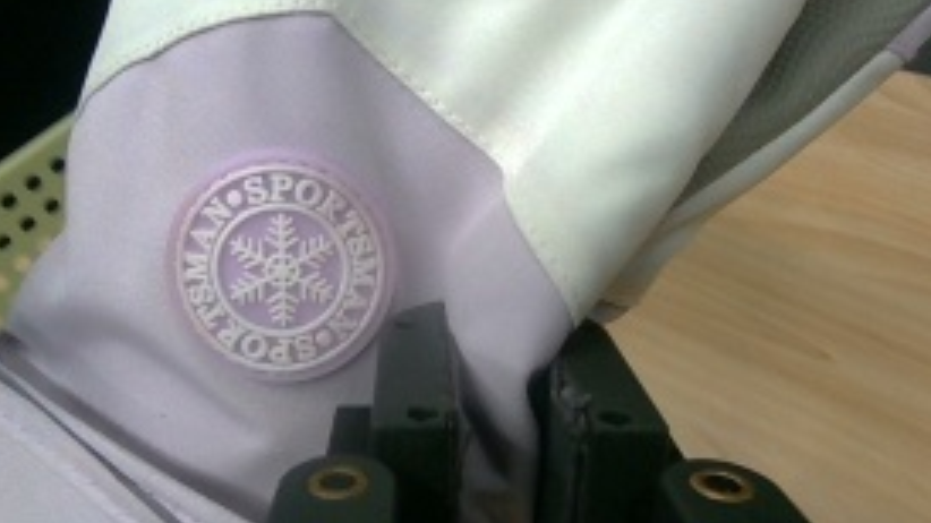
From this vantage point, how far off is the round embossed badge? [centimeters] Just the number.
Answer: 9.5
how wide would u say the round embossed badge is
[centimeters] Just the number.
Answer: 2.9
